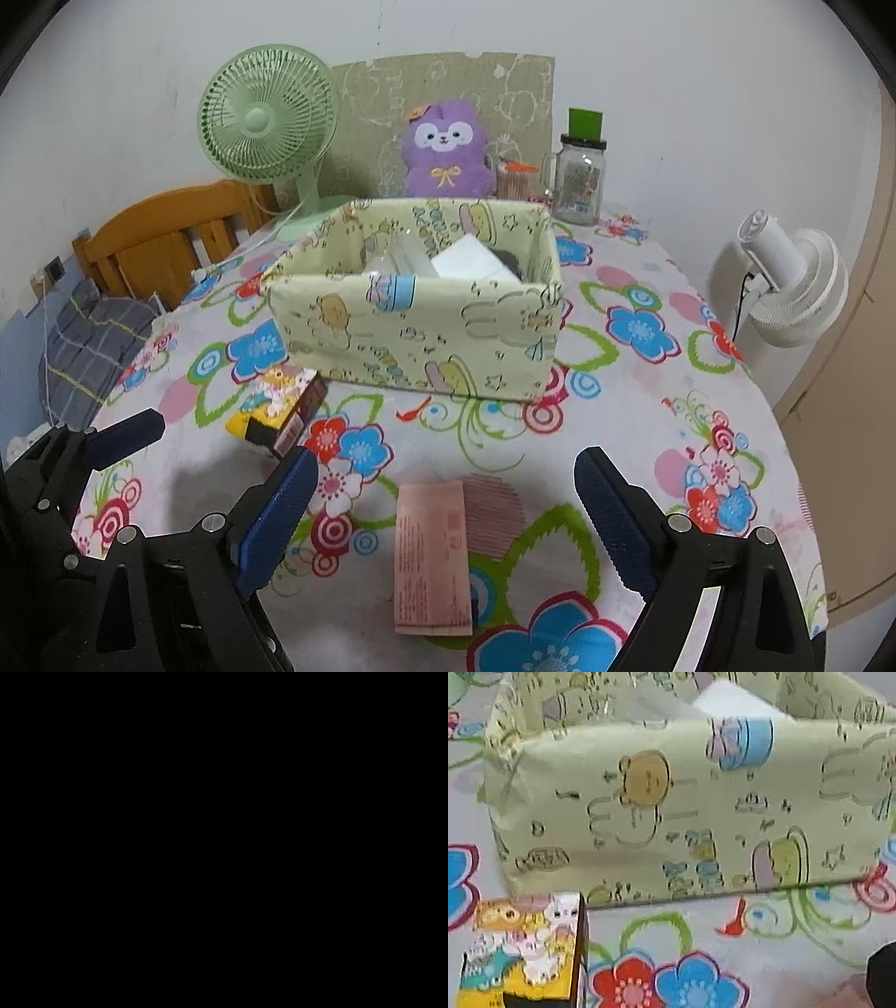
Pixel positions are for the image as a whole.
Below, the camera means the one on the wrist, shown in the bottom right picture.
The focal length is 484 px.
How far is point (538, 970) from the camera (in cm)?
19.0
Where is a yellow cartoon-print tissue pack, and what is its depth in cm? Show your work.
Position in the image: (524, 970)
Edges: (462, 972), (583, 977)
Apparent span = sqrt((583 - 462)**2 + (977 - 972)**2) = 121 px
Actual span ~ 5.0 cm
Distance from the camera = focal length * actual span / apparent span = 484 * 5.0 / 121 = 20.0 cm
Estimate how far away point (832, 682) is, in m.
0.242
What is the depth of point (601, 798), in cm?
18.5
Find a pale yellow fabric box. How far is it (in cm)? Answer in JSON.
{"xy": [689, 789], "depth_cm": 18.8}
